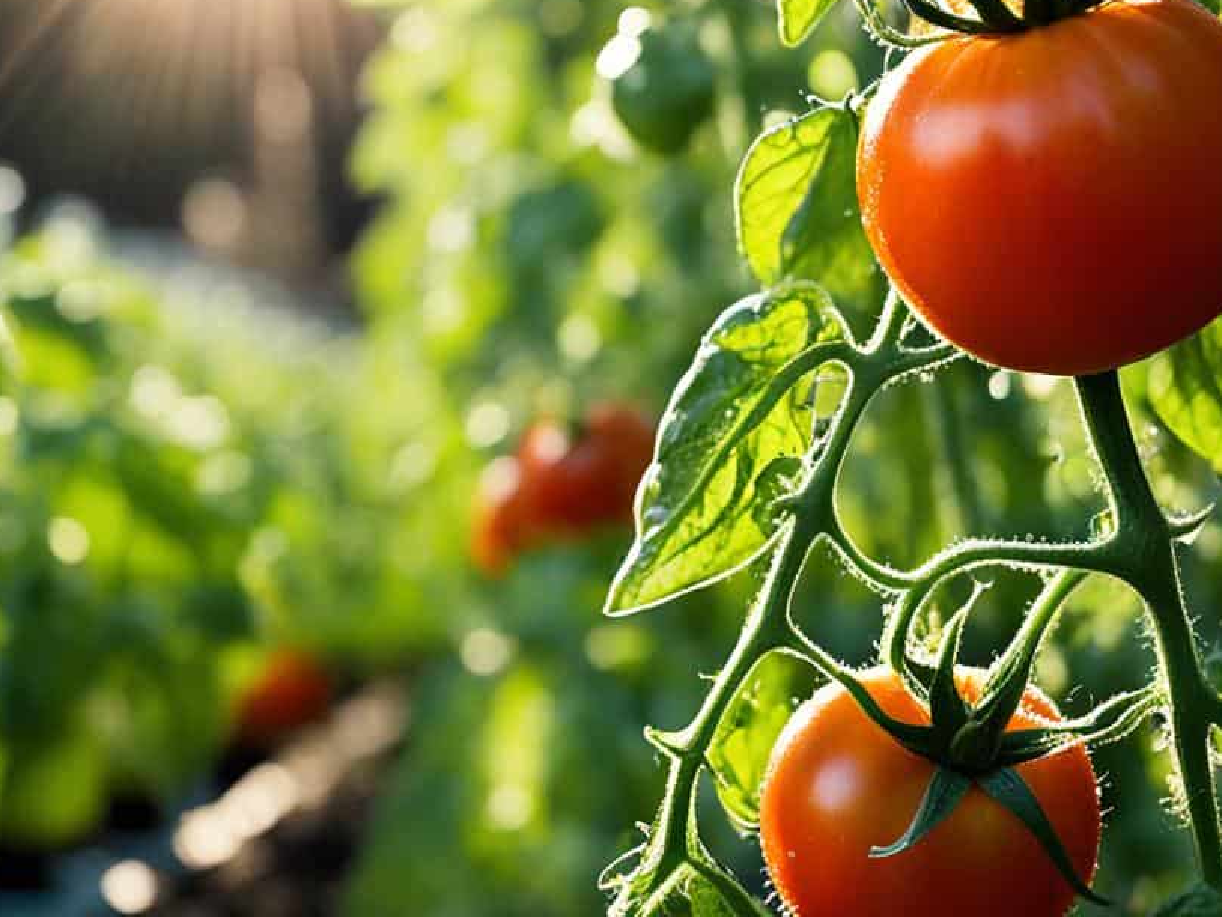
Determine whether the cluster of tomatoes at (562, 484) or the ripe red tomato at (1075, 184) is closer to the camera.

the ripe red tomato

Grasp planning: width of the green unripe tomato at (658, 82)?

1.2 in

How long is it, the green leaf at (729, 446)?

2.5 in

distance from the cluster of tomatoes at (562, 484) to the green unripe tomato at (658, 82)?

20.2 in

What is the longest measurement of the cluster of tomatoes at (562, 484)?

3.9 in

